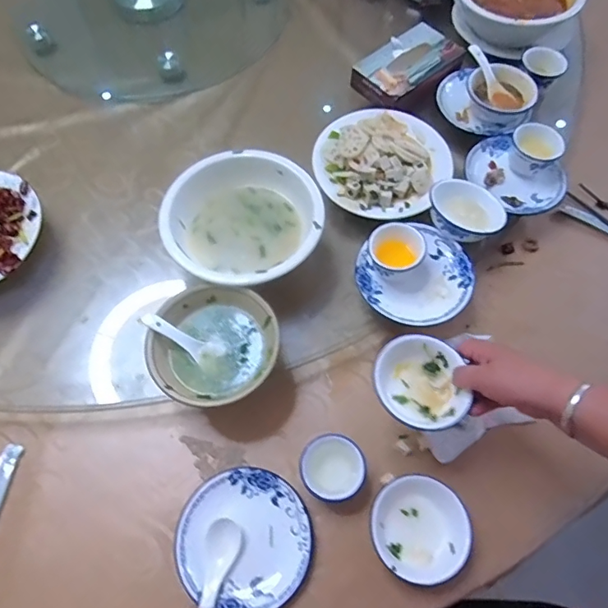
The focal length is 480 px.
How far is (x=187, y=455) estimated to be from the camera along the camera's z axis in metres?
0.626

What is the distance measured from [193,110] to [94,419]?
1.885 ft

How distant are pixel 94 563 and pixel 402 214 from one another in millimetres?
620

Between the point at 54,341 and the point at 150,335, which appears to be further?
the point at 54,341

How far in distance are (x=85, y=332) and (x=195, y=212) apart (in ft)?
0.766

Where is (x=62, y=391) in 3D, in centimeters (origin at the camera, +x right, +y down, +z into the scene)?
(-33.2, 12.0, 65.4)

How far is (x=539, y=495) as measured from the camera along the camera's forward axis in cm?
59.5

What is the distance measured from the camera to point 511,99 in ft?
2.593

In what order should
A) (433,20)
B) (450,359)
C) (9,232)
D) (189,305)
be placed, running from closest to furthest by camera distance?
(450,359), (189,305), (9,232), (433,20)

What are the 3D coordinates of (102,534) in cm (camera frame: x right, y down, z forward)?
(-25.1, 28.7, 59.3)

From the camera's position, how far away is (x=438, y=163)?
2.494 feet

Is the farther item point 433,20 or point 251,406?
point 433,20

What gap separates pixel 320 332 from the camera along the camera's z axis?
2.244 feet

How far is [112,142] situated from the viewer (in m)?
0.865

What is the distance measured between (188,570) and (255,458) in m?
0.146

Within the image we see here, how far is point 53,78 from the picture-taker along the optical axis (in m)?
0.921

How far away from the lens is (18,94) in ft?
3.748

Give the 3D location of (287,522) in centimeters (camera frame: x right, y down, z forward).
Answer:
(-2.0, 26.4, 57.7)

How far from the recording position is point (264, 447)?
63.0cm

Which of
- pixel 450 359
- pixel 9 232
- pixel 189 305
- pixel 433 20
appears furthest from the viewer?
pixel 433 20

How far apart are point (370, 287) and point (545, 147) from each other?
357mm

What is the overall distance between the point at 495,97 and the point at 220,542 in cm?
79.1

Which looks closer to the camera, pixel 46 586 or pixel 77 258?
pixel 46 586
